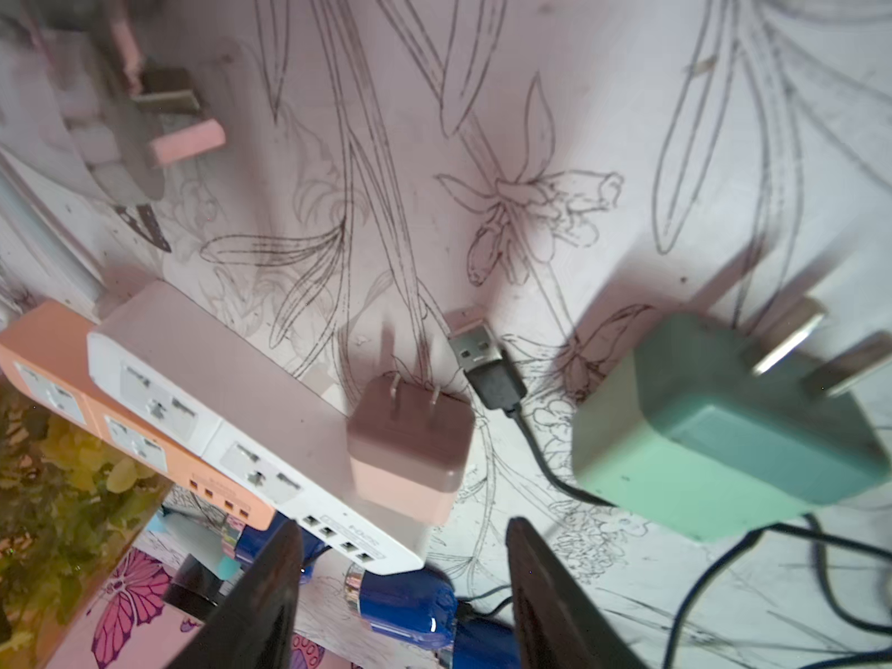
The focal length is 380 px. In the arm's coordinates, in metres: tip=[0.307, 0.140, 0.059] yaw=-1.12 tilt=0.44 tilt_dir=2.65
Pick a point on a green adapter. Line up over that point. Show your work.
Green adapter: at (718, 429)
Going straight down, the gripper lands at: (459, 382)
Offset right in the picture ≈ 0.056 m
Offset up in the picture ≈ 0.037 m (measured parallel to the ground, though from here the point appears below the landing spot)
Picture right, in the arm's axes = (cos(yaw), sin(yaw)) = (cos(-1.12), sin(-1.12)) = (0.436, -0.900)
Picture up, in the arm's axes = (-sin(yaw), cos(yaw)) = (0.900, 0.436)
Move = offset right · picture right + offset up · picture up = 0.056 · (0.436, -0.900) + 0.037 · (0.900, 0.436) = (0.058, -0.034) m
Target = tip + move = (0.307, 0.140) + (0.058, -0.034) = (0.365, 0.106) m
Distance to move = √(0.058² + (-0.034)²) = 0.067 m
Lined up before moving (within 0.02 m)? 0.067 ≥ 0.02, so no
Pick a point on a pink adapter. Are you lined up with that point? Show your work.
Pink adapter: at (406, 451)
Going straight down, the gripper lands at: (459, 382)
Offset right in the picture ≈ -0.010 m
Offset up in the picture ≈ -0.009 m
Picture right, in the arm's axes = (cos(yaw), sin(yaw)) = (cos(-1.12), sin(-1.12)) = (0.436, -0.900)
Picture up, in the arm's axes = (-sin(yaw), cos(yaw)) = (0.900, 0.436)
Move = offset right · picture right + offset up · picture up = -0.010 · (0.436, -0.900) + (-0.009) · (0.900, 0.436) = (-0.012, 0.005) m
Target = tip + move = (0.307, 0.140) + (-0.012, 0.005) = (0.295, 0.145) m
Distance to move = √((-0.012)² + 0.005²) = 0.013 m
Lined up (within 0.02 m)? 0.013 < 0.02, so yes
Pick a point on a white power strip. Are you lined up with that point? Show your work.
White power strip: at (224, 417)
Going straight down, the gripper lands at: (459, 382)
Offset right in the picture ≈ -0.081 m
Offset up in the picture ≈ -0.018 m
Picture right, in the arm's axes = (cos(yaw), sin(yaw)) = (cos(-1.12), sin(-1.12)) = (0.436, -0.900)
Picture up, in the arm's axes = (-sin(yaw), cos(yaw)) = (0.900, 0.436)
Move = offset right · picture right + offset up · picture up = -0.081 · (0.436, -0.900) + (-0.018) · (0.900, 0.436) = (-0.052, 0.065) m
Target = tip + move = (0.307, 0.140) + (-0.052, 0.065) = (0.255, 0.205) m
Distance to move = √((-0.052)² + 0.065²) = 0.083 m
Lined up (within 0.02 m)? 0.083 ≥ 0.02, so no
